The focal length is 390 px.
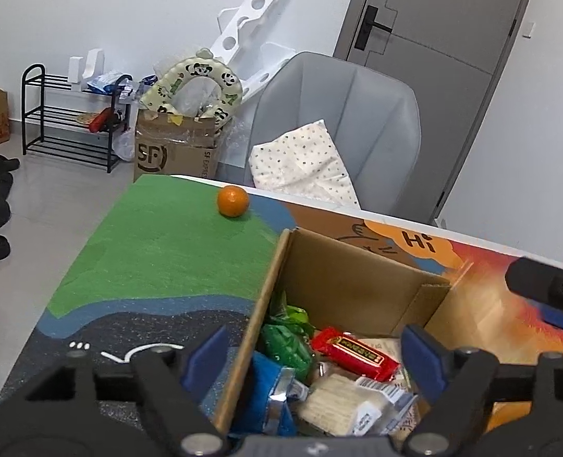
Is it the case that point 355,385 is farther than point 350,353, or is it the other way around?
point 350,353

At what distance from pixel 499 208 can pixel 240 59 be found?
1417mm

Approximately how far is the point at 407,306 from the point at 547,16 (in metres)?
1.866

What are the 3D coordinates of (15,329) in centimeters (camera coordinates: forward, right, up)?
(104.5, -90.0, -32.5)

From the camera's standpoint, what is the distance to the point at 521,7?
1.530 m

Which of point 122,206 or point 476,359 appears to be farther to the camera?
point 122,206

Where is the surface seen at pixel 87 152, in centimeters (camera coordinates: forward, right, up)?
(198.2, -110.6, 42.9)

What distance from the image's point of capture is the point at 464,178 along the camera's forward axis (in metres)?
1.966

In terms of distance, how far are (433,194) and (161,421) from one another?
7.567 feet

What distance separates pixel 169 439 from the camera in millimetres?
62

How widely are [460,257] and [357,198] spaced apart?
0.531 metres

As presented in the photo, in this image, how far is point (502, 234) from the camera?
4.986 ft

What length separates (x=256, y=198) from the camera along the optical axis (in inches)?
22.34

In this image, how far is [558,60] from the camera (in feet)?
4.106

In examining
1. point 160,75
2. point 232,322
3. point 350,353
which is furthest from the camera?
point 160,75

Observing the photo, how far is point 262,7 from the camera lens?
1.623 m

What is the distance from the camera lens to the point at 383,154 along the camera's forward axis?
1.066 metres
